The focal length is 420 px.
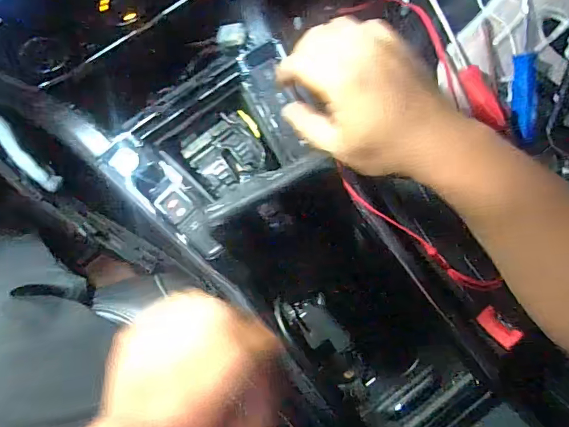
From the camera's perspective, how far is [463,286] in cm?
44.6

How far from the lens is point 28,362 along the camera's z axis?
31.4cm

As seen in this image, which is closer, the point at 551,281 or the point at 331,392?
the point at 551,281

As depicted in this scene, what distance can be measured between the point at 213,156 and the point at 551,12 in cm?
40.1

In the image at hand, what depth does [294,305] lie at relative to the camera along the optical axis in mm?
476

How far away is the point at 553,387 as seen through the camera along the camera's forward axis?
380 millimetres

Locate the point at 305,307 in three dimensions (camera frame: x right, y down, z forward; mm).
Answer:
(24, 109, 482)

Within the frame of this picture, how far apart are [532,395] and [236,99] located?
1.411 feet

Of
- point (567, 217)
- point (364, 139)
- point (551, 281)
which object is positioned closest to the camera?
point (364, 139)

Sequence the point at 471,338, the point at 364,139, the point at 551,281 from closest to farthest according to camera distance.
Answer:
the point at 364,139 < the point at 551,281 < the point at 471,338

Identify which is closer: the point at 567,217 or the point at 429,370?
the point at 567,217

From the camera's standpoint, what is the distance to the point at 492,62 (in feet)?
1.478

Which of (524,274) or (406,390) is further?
(406,390)

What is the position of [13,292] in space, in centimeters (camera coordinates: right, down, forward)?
(-21.5, 6.3, 33.6)

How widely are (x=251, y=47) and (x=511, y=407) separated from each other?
43.5cm

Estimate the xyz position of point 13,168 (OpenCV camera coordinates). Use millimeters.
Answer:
(-308, -52, 481)

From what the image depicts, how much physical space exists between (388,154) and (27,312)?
30.2cm

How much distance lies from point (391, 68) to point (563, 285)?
0.255m

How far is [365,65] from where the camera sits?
280 millimetres

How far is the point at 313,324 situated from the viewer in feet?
1.590

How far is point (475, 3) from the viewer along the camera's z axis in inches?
17.39

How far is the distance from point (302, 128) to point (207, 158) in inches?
7.01

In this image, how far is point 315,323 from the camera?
48.5 centimetres
